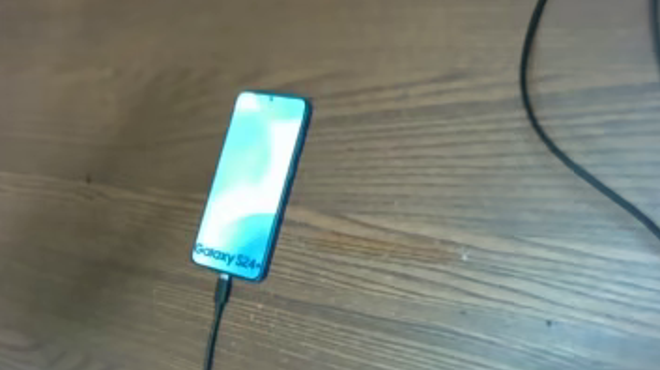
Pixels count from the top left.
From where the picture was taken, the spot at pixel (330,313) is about 47 cm away.
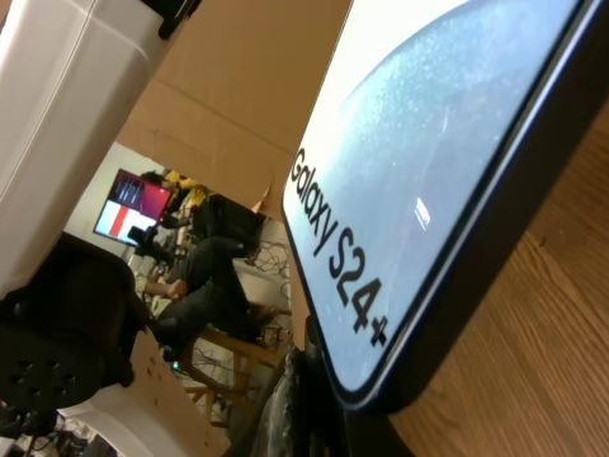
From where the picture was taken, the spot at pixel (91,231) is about 245 cm away.
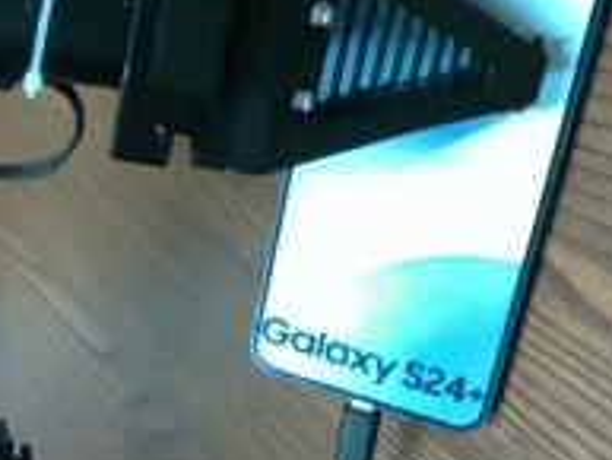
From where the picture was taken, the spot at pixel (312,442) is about 39 cm away.
